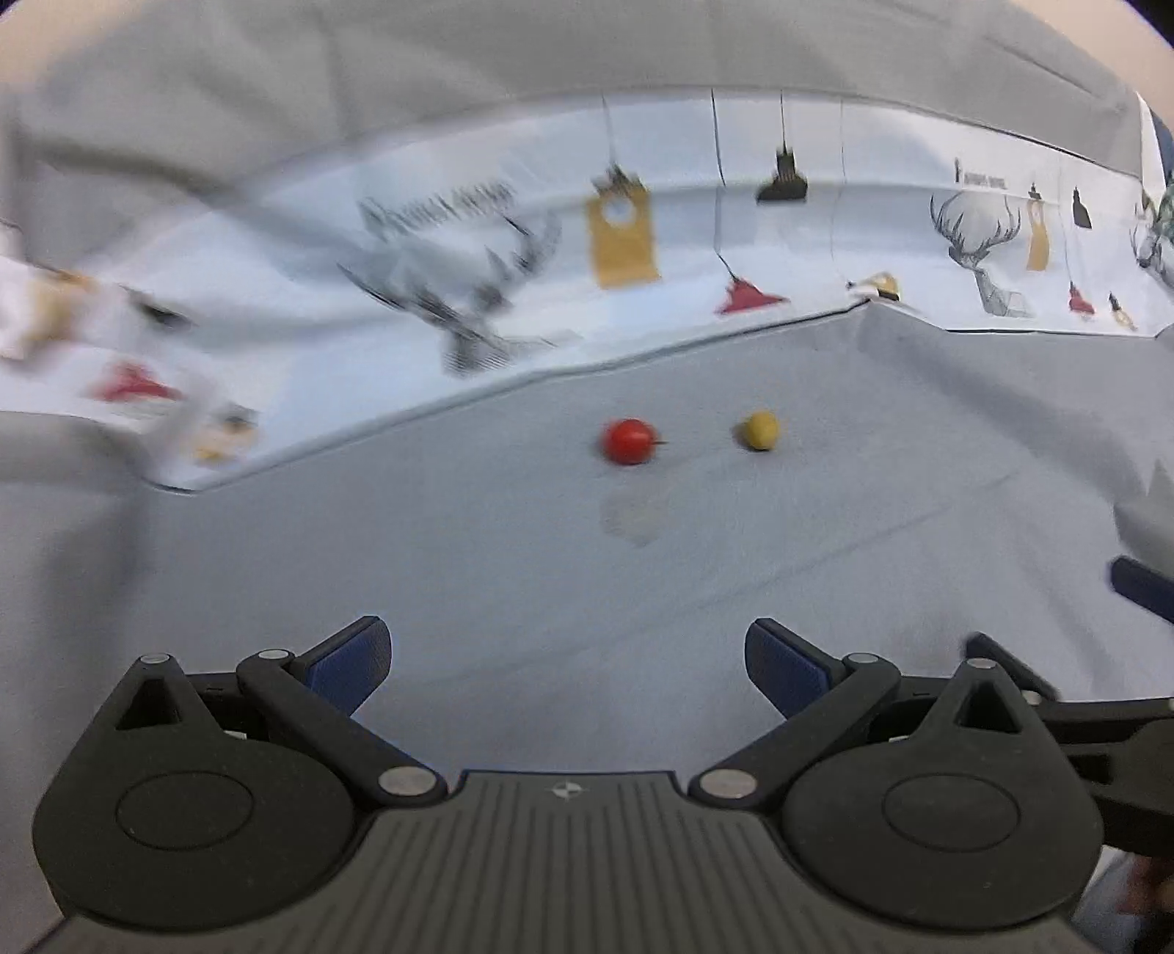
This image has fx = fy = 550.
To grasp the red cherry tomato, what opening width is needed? 3.7 cm
